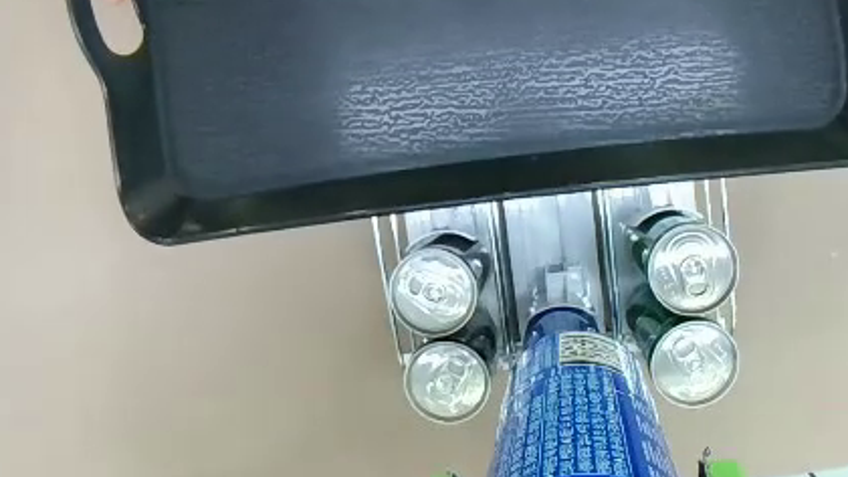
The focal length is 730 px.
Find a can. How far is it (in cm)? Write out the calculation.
Location: (685, 259)
Opposite edges: (648, 279), (724, 237)
Apparent size = sqrt((724 - 648)^2 + (279 - 237)^2) = 87 px
True size: about 4.9 cm
Depth = focal length * true size / apparent size = 730 * 4.9 / 87 = 41.1 cm
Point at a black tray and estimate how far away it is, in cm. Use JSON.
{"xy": [402, 13], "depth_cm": 32.6}
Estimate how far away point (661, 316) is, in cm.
43.5
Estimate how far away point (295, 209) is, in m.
0.339
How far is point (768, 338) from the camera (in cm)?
55.0
